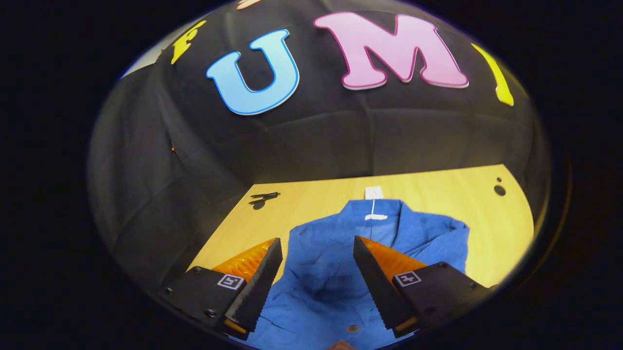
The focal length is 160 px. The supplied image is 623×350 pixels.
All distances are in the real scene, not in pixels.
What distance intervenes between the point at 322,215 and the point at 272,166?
11.81 inches

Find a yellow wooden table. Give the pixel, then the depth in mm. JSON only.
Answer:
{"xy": [302, 200], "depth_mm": 511}

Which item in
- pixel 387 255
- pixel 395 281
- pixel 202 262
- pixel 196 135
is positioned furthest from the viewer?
pixel 196 135

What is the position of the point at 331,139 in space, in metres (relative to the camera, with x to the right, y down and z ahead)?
(0.053, -0.136, 0.444)

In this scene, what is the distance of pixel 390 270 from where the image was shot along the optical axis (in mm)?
76

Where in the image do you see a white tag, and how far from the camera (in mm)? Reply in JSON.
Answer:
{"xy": [374, 192], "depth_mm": 432}

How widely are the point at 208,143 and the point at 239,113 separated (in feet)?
0.90

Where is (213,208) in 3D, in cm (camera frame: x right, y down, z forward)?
(-47.6, 15.5, 61.1)

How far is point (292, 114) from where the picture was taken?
1.359 feet

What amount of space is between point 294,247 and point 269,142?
0.39 meters

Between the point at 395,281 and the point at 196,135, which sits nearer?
the point at 395,281

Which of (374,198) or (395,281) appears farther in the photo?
(374,198)

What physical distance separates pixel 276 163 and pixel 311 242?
0.36 m

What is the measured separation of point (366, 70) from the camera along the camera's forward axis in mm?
268

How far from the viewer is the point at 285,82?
13.41 inches

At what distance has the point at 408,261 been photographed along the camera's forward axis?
0.269ft

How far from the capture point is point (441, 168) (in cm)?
38.7

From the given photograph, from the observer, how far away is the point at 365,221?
0.34m

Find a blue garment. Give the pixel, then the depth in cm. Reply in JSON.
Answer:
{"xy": [317, 272], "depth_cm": 25.5}

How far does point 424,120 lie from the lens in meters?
0.31
